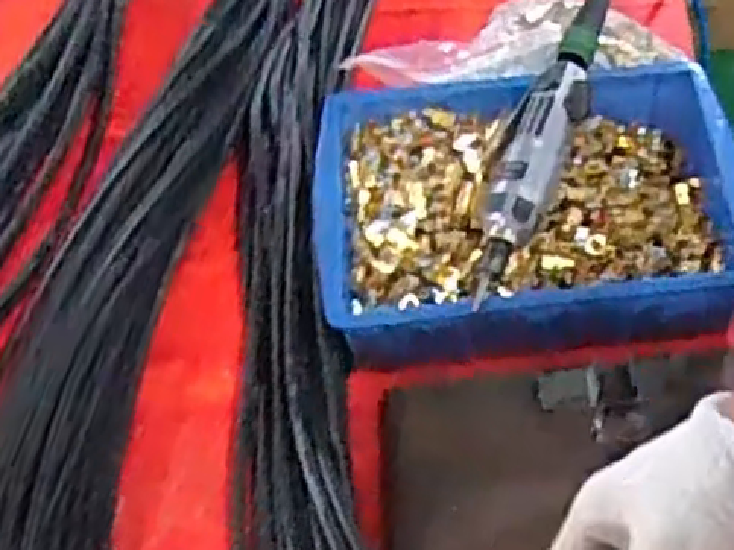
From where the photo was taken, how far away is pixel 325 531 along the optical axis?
0.660 meters

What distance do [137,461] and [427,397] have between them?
199mm

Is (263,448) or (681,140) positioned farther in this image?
(681,140)

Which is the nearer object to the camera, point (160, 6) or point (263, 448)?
point (263, 448)

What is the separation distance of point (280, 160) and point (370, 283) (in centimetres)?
15.6

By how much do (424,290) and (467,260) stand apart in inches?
1.46

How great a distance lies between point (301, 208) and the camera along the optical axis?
78.1cm

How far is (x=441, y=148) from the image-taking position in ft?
2.469

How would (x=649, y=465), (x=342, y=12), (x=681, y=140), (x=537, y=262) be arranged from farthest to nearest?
1. (x=342, y=12)
2. (x=681, y=140)
3. (x=537, y=262)
4. (x=649, y=465)

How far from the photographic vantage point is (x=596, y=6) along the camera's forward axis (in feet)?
2.534

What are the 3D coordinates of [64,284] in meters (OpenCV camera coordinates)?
(-0.218, 0.006, 0.811)

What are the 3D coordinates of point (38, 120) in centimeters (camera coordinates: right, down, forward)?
(-25.4, -12.3, 86.8)

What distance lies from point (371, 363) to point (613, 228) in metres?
0.197

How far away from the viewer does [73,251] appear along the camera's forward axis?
2.717 ft

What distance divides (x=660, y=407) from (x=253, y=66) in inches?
18.16

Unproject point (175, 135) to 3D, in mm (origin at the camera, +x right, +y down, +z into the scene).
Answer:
(-157, -118, 904)

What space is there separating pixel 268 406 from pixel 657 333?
0.272 m

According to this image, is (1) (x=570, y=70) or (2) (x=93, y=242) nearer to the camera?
(1) (x=570, y=70)

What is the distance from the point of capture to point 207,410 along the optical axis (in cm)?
75.9

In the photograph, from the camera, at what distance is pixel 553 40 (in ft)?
2.574

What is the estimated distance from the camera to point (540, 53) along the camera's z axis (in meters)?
0.786

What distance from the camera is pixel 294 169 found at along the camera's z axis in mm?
804

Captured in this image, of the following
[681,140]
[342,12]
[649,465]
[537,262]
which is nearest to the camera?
[649,465]
